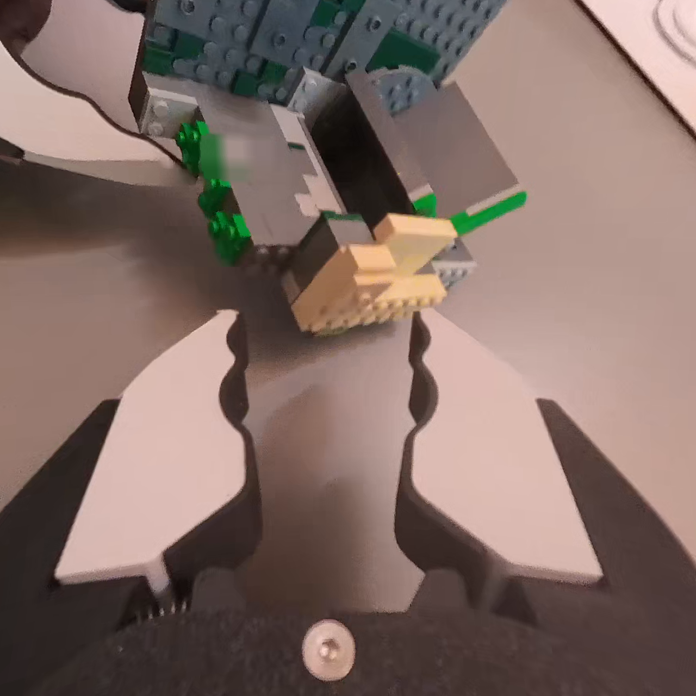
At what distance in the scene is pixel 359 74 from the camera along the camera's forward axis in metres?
0.162

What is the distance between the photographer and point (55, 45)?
211 mm

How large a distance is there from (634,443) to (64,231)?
266 mm

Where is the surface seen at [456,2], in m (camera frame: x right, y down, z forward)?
(0.038, -0.125, 0.159)

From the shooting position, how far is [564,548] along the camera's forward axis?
0.066 m

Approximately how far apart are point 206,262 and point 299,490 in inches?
4.08

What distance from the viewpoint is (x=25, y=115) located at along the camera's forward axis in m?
0.128

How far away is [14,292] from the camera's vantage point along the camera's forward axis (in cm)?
16.5

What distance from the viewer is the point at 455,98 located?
189 mm

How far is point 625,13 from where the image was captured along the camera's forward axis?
1.086 ft

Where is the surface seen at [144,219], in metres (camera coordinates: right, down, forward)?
(-0.091, -0.057, 0.189)

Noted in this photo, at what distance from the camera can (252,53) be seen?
0.143m

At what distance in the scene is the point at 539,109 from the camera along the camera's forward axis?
10.90 inches

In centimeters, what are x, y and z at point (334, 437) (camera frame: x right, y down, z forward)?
(-0.7, 3.5, 17.4)

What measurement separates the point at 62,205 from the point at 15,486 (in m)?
0.116
